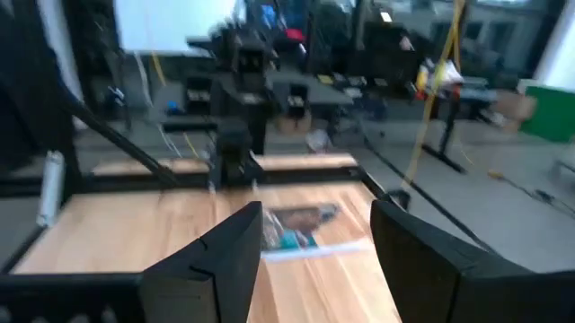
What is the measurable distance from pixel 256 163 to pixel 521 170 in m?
3.38

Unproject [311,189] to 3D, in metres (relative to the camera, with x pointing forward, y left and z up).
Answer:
(0.762, -0.047, -0.074)

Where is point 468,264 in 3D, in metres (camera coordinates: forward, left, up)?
(0.062, -0.037, -0.022)

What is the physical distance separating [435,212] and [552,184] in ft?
5.20

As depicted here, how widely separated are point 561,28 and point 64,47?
612.3 cm

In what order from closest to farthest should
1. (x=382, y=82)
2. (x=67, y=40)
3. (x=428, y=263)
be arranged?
(x=428, y=263)
(x=382, y=82)
(x=67, y=40)

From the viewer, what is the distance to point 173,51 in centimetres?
277.4

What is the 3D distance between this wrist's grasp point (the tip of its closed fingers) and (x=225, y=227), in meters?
0.04

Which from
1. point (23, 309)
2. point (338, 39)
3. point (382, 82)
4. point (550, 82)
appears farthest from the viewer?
point (550, 82)

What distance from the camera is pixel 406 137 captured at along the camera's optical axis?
368.7 cm

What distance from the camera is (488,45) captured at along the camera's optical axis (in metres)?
4.20

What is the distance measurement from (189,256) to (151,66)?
3218 mm

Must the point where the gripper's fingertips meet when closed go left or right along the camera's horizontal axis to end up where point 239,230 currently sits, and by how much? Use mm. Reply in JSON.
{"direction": "left", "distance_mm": 25}

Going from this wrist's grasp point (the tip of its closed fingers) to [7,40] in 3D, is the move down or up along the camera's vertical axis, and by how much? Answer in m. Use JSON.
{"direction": "up", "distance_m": 0.236}

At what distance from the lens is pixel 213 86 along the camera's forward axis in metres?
0.41

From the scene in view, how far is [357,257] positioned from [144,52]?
9.620 ft

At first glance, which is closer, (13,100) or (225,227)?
(225,227)

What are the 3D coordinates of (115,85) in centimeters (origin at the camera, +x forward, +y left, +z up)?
(323.6, 198.7, 84.5)

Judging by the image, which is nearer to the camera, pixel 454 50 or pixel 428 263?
pixel 428 263

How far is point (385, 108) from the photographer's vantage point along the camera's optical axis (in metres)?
3.72

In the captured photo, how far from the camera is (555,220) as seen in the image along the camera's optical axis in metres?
2.26

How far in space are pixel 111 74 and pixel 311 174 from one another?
129.76 inches

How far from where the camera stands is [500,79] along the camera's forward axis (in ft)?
14.62

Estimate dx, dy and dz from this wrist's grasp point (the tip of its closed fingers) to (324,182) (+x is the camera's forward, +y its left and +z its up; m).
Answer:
(0.693, -0.076, -0.040)

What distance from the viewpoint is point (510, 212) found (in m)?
2.31

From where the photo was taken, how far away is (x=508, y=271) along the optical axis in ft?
0.20
